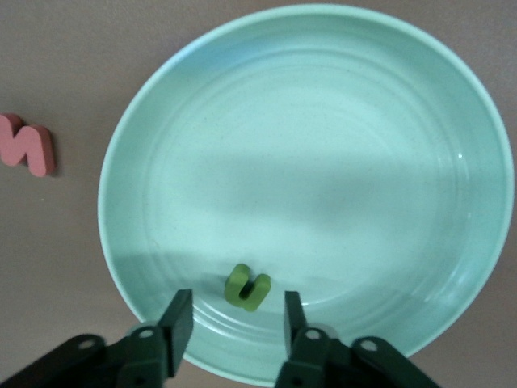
Q1. sideways offset the green plate @ column 317, row 145 vs gripper
No need to be exact.
A1. right by 4 cm

Q2. distance camera the green plate @ column 317, row 145
No need to be exact.
A2. approximately 15 cm

